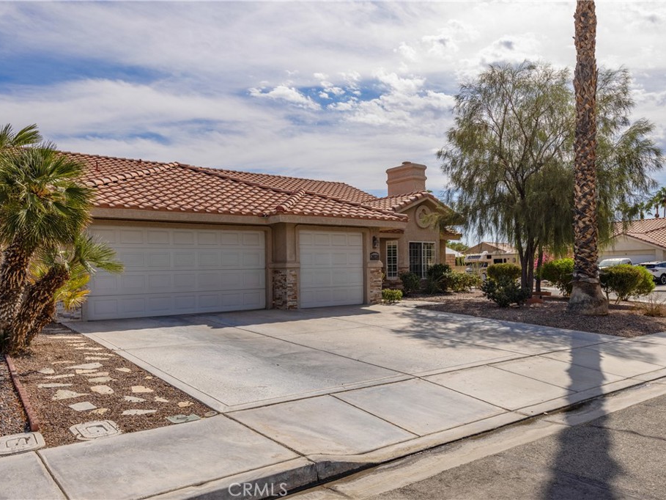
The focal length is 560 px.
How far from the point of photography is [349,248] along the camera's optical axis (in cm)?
1729

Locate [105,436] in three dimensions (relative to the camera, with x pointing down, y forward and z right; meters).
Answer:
(1.81, 5.38, -2.21)

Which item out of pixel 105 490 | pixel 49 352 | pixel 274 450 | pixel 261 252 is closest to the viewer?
pixel 105 490

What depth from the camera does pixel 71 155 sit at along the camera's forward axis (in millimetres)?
18038

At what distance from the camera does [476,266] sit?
3799 centimetres

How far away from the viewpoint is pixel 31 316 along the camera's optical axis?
8365 millimetres

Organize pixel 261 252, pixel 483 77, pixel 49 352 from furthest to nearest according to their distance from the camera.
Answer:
1. pixel 483 77
2. pixel 261 252
3. pixel 49 352

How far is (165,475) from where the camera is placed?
461 cm

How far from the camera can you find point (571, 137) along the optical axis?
1868 cm

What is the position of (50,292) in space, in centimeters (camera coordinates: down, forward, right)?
(66, 850, -435)

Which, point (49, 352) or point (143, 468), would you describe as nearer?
point (143, 468)

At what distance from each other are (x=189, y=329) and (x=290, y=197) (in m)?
6.36

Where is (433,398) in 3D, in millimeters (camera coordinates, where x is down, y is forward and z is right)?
(1914, 7219, 1293)

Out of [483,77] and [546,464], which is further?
[483,77]

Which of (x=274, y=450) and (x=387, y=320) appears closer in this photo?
(x=274, y=450)

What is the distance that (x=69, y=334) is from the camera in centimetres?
1098

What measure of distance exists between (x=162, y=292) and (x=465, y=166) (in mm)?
11294

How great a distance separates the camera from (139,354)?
30.0 ft

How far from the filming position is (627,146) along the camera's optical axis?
18.0 meters

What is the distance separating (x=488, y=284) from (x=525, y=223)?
2.57 m

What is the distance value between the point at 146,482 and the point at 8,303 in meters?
5.56

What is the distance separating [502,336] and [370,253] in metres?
6.50

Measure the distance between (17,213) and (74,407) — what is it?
114 inches
